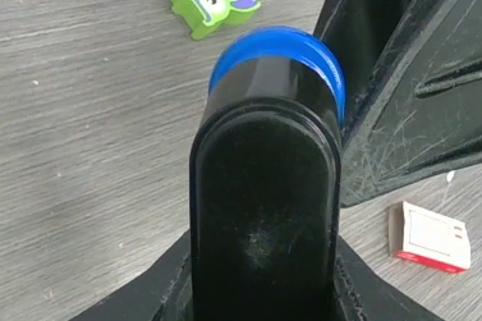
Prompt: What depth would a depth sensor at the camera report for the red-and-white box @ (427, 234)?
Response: 40.3 centimetres

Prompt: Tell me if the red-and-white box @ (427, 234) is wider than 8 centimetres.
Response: no

